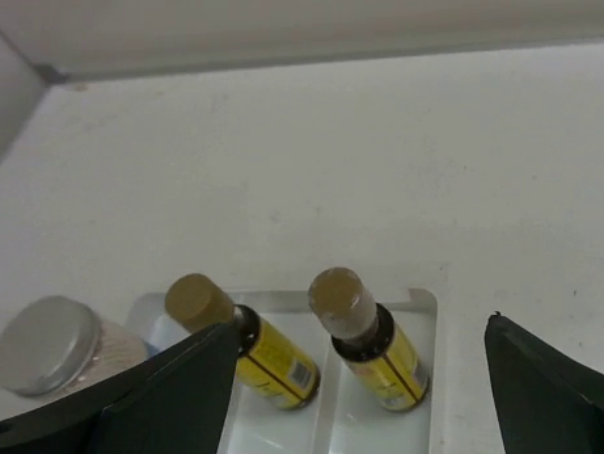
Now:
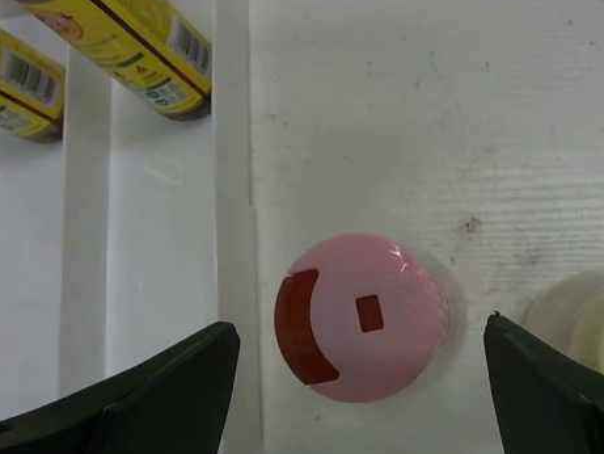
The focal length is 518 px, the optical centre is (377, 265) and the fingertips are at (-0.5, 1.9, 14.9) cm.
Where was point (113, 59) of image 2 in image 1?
[378, 386]
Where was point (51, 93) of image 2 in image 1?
[307, 382]
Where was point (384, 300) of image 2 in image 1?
out of view
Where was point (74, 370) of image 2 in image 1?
out of view
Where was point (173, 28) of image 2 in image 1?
[415, 364]
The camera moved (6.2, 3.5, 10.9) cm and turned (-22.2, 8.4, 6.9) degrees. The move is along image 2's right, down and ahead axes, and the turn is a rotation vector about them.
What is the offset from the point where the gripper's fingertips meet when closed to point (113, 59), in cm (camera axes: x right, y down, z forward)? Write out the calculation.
In image 1: (378, 386)
Lens distortion: small
Without the rotation = (378, 386) rotated by (22.2, -8.4, -6.9) degrees = (304, 186)
Shift in x = 304 - 113 = 191 px
Pixels from centre = 304 - 377 = -73 px
Depth = (focal length × move right - pixels from centre × move ahead) / shift = (518 × 6.2 - (-73) × 10.9) / 191 = (3211.6 - (-795.7)) / 191 = 4007.3 / 191 = 21.0 cm
Right of the camera ≈ -10.9 cm
Down from the camera ≈ -8.5 cm
Offset = (right, down, depth) - fingertips = (-10.9, -8.5, 21.0) - (-0.5, 1.9, 14.9) = (-10.4, -10.4, 6.1) cm
Is that point where the fingertips would close? no
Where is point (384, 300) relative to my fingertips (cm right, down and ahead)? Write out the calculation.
In image 1: out of view, so can't triangulate
Depth ≈ 14.2 cm
Right of the camera = (x - centre x) × depth / focal length = (384 - 377) × 14.2 / 518 = 0.2 cm
Down from the camera = (y - centre y) × depth / focal length = (300 - 265) × 14.2 / 518 = 1.0 cm
Offset = (right, down, depth) - fingertips = (0.2, 1.0, 14.2) - (-0.5, 1.9, 14.9) = (0.7, -0.9, -0.7) cm
Is that point where the fingertips would close? maybe
